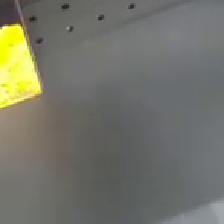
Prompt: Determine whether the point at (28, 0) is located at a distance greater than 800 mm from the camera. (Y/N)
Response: N.

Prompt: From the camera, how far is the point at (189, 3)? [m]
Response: Around 0.405 m.

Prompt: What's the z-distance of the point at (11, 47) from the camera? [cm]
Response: Somewhere near 31.3 cm.

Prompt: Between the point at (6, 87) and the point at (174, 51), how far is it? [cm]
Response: Looks like 12.4 cm.

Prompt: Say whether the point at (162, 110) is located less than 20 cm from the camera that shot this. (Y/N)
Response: N.

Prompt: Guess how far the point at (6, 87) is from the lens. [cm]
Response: 34.5 cm, roughly.

